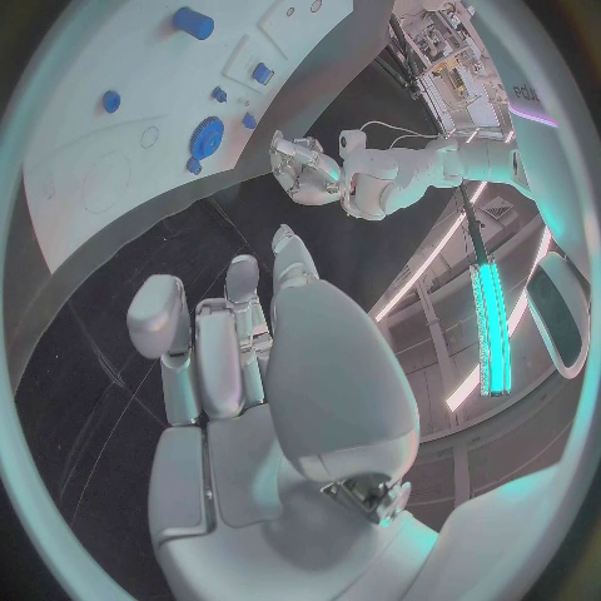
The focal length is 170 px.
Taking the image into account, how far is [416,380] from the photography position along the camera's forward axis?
2.197 metres

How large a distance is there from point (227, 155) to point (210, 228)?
518 millimetres

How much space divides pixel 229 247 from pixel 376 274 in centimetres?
108.9

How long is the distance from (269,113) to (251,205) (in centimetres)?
63.3

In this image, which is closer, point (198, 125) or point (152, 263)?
point (198, 125)

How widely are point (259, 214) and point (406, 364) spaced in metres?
2.832

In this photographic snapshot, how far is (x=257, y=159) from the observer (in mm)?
455

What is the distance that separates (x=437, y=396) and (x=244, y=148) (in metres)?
3.055

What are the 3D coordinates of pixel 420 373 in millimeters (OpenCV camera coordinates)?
(2017, 953, 2189)

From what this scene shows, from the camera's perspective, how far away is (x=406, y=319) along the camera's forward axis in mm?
2548

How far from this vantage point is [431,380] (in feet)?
6.594

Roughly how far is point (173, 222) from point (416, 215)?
5.349ft

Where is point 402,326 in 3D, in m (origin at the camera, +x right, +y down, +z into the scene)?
(1.863, 0.362, 2.571)

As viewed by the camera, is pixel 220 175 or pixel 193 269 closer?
pixel 220 175

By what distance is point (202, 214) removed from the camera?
70.8 centimetres

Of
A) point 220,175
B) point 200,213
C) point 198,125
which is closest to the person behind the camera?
point 198,125

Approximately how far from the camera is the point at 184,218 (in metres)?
0.644

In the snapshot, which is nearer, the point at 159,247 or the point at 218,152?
the point at 218,152

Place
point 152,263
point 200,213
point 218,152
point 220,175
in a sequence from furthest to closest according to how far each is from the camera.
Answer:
point 200,213 → point 152,263 → point 220,175 → point 218,152

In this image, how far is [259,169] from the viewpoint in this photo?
1.780 feet

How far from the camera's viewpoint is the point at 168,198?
23.0 cm

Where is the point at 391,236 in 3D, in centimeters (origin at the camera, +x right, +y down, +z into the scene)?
(74.8, -40.0, 115.5)

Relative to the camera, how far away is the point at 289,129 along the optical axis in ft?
1.478
